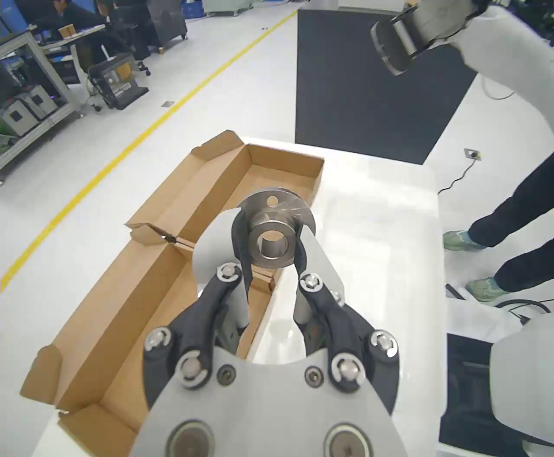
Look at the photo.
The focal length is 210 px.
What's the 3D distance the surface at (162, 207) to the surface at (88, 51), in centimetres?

Somewhere around 287 centimetres.

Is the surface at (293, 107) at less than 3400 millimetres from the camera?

Yes.

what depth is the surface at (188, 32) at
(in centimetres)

It's about 377 centimetres away.

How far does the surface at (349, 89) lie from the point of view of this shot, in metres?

Estimated at 0.94 metres.

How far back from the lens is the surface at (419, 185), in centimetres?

I'd say 51 centimetres.

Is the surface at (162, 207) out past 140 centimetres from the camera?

No.

